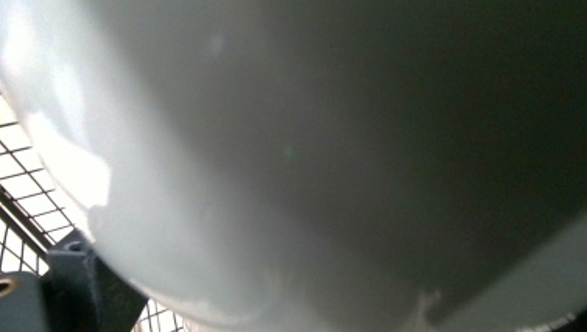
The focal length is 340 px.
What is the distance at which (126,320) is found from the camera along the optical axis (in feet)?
0.238

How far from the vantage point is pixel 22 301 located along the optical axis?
0.181ft

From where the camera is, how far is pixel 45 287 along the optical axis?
0.204 feet

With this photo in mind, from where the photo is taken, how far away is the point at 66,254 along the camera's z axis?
62 millimetres

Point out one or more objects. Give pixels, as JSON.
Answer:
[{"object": "pale wall", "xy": [323, 139]}]
